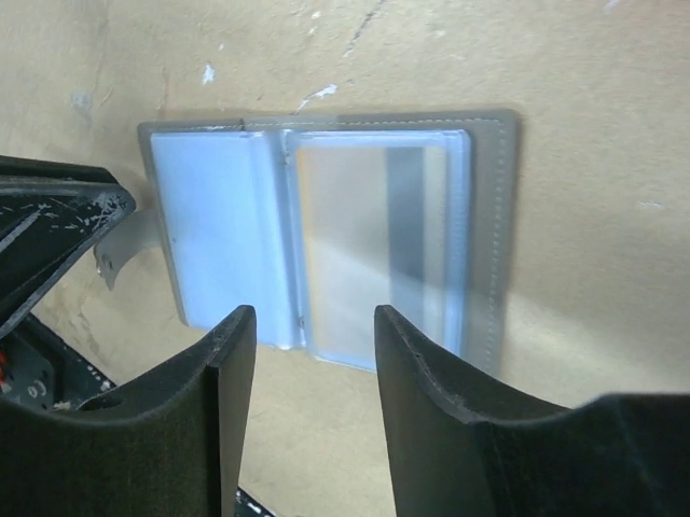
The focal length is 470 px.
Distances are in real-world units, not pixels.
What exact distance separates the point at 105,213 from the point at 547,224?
16.2cm

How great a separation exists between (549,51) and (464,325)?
9.4cm

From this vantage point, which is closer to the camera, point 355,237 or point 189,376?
point 189,376

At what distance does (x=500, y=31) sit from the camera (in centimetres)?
13.8

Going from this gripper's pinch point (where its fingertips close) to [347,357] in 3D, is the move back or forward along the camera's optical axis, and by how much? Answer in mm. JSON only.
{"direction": "forward", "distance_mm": 50}

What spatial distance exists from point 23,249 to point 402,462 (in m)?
0.153

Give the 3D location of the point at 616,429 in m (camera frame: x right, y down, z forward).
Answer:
(0.020, 0.013, 0.036)

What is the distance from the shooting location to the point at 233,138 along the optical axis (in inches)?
7.30

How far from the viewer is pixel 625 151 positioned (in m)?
0.135

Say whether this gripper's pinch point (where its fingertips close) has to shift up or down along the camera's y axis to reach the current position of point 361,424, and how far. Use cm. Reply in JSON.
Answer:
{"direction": "down", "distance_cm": 6.1}

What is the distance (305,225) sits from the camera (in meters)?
0.184

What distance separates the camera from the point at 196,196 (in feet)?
0.669

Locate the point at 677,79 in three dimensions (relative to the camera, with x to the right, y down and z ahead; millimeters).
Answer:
(86, -46, 125)

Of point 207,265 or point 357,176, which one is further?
point 207,265

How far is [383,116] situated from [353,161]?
18 millimetres

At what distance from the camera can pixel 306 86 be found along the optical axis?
0.170m

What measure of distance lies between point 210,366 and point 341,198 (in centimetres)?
9.5

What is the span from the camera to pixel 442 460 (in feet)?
0.229

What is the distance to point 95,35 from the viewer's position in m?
0.205

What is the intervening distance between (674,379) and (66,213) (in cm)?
21.7

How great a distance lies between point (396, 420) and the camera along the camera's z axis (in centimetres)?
11.0

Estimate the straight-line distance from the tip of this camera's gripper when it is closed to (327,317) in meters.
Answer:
0.047

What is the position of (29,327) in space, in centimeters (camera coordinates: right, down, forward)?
(-23.1, 5.1, 32.8)

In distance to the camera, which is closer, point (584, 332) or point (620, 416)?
point (620, 416)

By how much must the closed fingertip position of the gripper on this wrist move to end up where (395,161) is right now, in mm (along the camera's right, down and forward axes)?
(27, -50, 10)

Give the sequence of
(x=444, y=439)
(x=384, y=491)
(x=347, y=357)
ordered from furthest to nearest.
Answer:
(x=384, y=491) → (x=347, y=357) → (x=444, y=439)

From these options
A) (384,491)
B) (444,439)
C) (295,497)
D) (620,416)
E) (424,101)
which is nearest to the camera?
(620,416)
